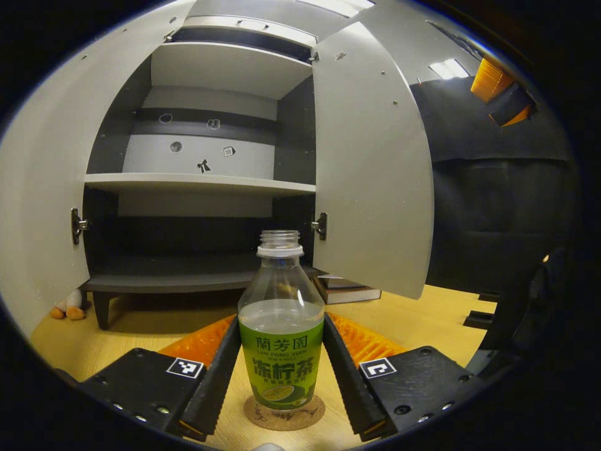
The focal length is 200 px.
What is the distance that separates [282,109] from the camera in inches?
23.24

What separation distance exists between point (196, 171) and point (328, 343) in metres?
0.579

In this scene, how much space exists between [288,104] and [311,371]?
28.54 inches

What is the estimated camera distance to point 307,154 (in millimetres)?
464

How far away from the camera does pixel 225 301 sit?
46.2 centimetres

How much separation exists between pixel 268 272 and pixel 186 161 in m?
0.540

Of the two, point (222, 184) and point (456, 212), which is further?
point (456, 212)

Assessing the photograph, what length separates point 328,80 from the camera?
0.367 m

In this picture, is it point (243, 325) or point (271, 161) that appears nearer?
point (243, 325)

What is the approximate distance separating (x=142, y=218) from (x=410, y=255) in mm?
606

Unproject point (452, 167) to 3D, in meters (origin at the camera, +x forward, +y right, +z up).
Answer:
(0.956, 0.970, 0.419)

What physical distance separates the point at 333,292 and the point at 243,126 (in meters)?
0.628

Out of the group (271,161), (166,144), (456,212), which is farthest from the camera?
(456,212)

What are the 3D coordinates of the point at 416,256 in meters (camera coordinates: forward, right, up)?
(0.237, 0.157, -0.046)

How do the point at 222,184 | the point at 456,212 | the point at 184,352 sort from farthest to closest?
the point at 456,212
the point at 222,184
the point at 184,352

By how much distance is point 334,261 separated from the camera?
374mm

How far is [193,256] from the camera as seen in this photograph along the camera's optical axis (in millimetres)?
470

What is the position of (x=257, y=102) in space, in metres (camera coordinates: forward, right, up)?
(0.584, -0.144, 0.500)

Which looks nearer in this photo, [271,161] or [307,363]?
[307,363]

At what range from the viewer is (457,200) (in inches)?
37.78

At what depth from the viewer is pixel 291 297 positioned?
112mm

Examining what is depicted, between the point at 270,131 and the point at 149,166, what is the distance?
0.415 metres

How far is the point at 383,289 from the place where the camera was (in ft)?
0.914
